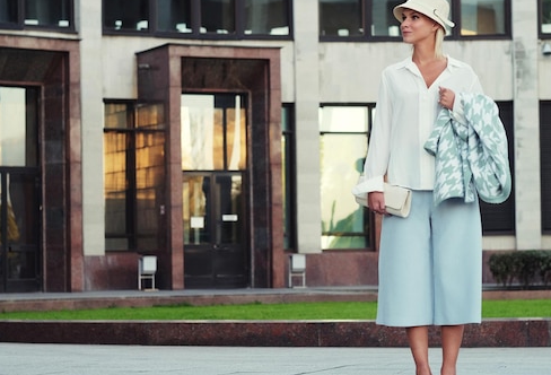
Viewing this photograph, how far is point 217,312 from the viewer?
2857 cm

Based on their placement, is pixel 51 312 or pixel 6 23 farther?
pixel 6 23

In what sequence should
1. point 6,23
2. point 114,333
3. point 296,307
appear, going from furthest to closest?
point 6,23 → point 296,307 → point 114,333

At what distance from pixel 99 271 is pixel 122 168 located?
8.72 feet

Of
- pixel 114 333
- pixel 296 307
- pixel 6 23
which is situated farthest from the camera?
pixel 6 23

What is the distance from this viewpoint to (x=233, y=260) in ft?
153

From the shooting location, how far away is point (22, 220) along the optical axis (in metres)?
45.1

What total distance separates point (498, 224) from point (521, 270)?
22.5 feet

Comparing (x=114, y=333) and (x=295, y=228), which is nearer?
(x=114, y=333)

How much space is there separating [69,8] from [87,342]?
22.7 metres

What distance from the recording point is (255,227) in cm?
4619

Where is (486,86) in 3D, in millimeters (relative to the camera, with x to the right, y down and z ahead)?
(5107, -2451, 48281)

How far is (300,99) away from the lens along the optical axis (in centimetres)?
4739

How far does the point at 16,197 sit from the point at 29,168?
71cm

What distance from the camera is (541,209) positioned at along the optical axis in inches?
1904

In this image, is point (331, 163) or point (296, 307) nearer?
point (296, 307)

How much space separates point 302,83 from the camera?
47479 millimetres

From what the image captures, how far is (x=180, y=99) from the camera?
145ft

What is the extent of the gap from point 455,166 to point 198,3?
3584 cm

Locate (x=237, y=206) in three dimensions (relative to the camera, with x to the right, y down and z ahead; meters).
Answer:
(-0.89, 0.44, 46.88)

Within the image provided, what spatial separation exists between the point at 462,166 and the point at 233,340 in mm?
11337

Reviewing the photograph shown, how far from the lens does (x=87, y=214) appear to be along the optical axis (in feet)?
148

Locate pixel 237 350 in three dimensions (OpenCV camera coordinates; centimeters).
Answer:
(-40, 171, 2081)
